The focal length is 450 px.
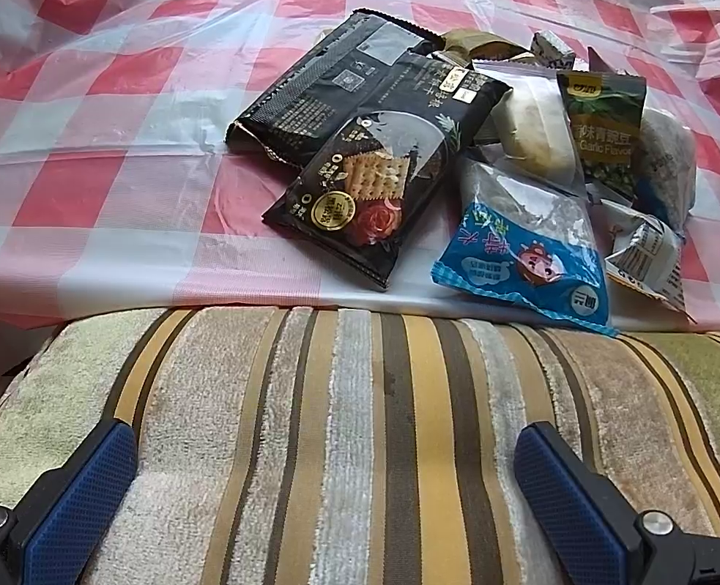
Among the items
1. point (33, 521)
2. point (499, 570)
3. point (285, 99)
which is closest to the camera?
point (33, 521)

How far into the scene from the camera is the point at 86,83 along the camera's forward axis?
9.74 inches

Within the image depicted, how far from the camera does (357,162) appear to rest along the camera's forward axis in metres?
0.196

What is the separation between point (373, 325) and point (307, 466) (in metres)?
0.059

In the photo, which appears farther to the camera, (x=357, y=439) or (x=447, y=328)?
(x=447, y=328)

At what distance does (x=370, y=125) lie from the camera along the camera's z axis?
8.03 inches

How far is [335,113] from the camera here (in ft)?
0.715

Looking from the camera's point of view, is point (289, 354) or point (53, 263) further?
point (53, 263)

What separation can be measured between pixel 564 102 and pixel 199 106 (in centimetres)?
20.8

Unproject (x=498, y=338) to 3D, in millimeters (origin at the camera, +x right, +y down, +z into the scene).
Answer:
(47, 15, 147)

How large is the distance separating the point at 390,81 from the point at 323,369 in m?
0.160

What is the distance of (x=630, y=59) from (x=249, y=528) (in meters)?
0.492

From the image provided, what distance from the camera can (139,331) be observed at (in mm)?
144

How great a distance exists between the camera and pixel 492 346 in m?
0.142

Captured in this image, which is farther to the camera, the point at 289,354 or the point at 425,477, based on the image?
the point at 289,354

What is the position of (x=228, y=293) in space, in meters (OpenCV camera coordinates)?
(-0.051, 0.001, 0.169)

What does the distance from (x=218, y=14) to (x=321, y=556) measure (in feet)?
1.232

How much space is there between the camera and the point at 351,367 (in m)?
0.127

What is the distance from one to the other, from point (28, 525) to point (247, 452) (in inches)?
2.24

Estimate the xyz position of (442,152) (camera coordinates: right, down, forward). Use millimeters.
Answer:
(37, -62, 191)

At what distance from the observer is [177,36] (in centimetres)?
28.3

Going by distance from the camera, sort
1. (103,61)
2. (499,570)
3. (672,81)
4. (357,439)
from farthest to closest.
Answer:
(672,81)
(103,61)
(357,439)
(499,570)

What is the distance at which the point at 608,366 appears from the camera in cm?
13.5
